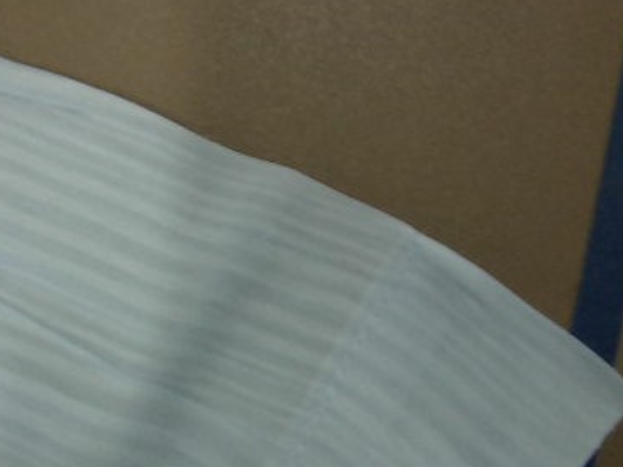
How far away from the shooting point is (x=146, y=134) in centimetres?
15.7

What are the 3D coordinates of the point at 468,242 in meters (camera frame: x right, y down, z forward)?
(0.031, 0.002, 0.160)

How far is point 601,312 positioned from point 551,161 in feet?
0.105

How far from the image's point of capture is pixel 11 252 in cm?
15.2

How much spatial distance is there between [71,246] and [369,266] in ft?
0.195

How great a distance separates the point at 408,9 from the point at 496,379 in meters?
0.076

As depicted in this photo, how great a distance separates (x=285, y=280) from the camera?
154mm

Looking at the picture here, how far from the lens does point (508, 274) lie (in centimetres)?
16.0

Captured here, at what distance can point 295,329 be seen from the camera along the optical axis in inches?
6.02

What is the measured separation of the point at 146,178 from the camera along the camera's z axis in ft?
0.512

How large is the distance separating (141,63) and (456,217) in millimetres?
71

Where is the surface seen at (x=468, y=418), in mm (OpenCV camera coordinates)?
(31, 36, 154)

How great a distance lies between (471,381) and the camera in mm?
155

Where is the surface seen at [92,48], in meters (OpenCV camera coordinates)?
(-0.044, -0.037, 0.158)

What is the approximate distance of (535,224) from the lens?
0.162 m

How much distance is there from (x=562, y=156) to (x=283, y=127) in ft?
0.186

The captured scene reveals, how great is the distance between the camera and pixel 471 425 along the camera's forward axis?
154mm

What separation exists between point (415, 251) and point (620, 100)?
5.2 cm
